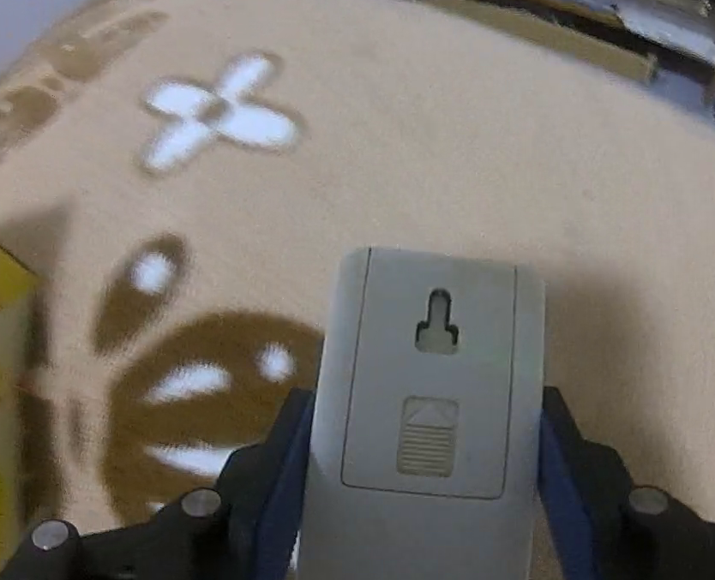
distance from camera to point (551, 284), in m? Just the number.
0.199

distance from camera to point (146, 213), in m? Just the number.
0.240

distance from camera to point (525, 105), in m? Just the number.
0.247

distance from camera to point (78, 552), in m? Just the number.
0.069

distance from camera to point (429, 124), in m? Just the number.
0.246

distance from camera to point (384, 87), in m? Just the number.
0.262

